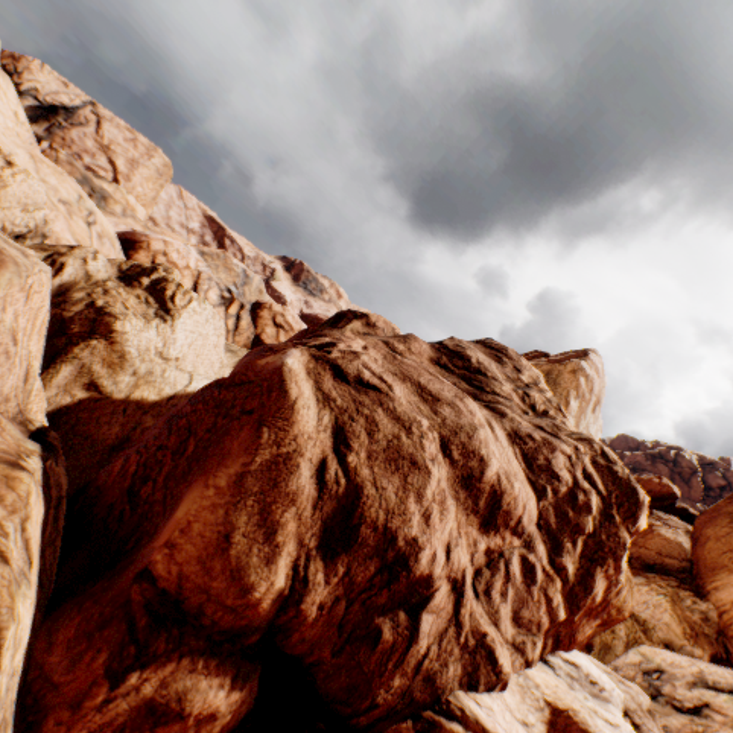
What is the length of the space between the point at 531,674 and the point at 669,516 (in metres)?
33.4

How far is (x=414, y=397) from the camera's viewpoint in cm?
1403

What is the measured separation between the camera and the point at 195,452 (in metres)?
11.7

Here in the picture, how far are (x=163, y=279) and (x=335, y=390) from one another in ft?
46.5

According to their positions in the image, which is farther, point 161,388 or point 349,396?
point 161,388

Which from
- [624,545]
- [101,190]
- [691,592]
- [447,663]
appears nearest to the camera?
[447,663]

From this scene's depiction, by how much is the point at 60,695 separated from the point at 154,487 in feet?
13.7

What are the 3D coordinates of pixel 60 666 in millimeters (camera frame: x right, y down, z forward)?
(-4938, 4856, 8579)

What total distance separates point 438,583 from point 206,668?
4953 millimetres

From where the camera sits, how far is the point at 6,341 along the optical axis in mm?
11619

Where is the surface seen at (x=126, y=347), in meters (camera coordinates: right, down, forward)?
(-9.20, -0.79, 19.57)

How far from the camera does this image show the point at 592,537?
1488cm

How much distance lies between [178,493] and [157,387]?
11454 mm

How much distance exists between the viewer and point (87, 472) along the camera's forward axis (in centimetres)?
1909

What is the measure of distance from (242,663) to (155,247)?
3812 centimetres

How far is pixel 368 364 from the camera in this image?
565 inches

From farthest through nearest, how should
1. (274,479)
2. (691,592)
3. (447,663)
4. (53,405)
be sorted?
1. (691,592)
2. (53,405)
3. (447,663)
4. (274,479)

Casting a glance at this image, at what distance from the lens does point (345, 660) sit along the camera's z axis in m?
10.2

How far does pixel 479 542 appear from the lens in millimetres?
12664

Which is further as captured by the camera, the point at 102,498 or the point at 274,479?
the point at 102,498

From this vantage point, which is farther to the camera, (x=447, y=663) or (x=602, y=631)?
(x=602, y=631)

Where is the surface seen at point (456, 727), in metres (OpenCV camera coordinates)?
(1.82, 7.07, 9.86)

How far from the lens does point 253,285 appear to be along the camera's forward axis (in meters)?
53.6
